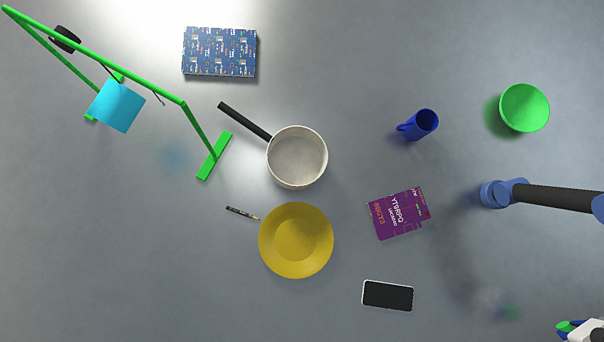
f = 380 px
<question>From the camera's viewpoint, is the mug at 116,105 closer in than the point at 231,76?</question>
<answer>yes</answer>
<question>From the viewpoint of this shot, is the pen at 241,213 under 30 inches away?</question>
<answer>no</answer>
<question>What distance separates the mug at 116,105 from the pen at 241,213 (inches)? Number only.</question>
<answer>17.3</answer>
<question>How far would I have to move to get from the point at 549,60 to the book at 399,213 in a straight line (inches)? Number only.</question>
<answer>29.3</answer>
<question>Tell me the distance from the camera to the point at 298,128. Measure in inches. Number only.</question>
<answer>42.5</answer>
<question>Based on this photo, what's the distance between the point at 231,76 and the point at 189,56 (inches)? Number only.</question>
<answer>5.3</answer>
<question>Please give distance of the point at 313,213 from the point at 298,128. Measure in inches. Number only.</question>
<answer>9.7</answer>
